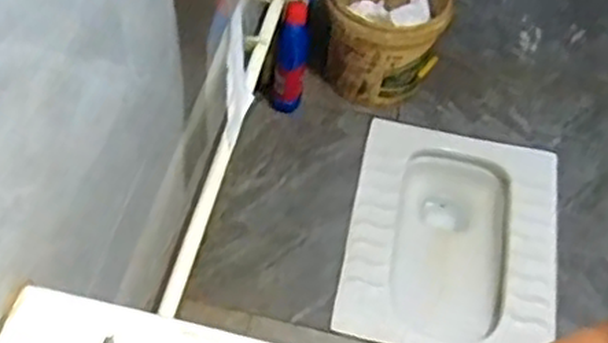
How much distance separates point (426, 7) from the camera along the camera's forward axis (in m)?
1.697

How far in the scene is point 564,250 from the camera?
5.010ft

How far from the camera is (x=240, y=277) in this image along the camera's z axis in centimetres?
135.2

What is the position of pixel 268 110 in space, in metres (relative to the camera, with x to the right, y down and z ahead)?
(-0.077, -0.132, 1.635)

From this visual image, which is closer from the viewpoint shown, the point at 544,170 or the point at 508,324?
the point at 508,324

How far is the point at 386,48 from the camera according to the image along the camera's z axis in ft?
4.924

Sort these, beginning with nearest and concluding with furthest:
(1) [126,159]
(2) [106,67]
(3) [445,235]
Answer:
(2) [106,67] → (1) [126,159] → (3) [445,235]

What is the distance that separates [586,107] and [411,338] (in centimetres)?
70.4

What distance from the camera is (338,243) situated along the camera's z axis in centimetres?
143.3

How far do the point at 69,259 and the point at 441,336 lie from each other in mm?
855

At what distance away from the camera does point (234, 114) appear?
1.034 m

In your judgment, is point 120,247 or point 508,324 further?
point 508,324

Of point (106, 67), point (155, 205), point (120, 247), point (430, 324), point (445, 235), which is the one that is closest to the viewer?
point (106, 67)

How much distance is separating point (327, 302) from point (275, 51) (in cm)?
51.1

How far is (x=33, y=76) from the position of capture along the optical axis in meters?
0.564

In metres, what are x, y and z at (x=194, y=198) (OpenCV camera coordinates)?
(-0.165, 0.040, 1.145)

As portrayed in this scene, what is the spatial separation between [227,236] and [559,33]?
1000 millimetres

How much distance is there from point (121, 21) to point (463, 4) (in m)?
1.278

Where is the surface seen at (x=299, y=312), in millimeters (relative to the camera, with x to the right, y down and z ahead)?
(-8, 245, 1355)

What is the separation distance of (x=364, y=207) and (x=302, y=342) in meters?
0.349

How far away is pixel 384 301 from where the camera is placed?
143.0 centimetres

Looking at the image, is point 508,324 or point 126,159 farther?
point 508,324

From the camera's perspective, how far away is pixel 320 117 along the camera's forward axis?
165.2cm
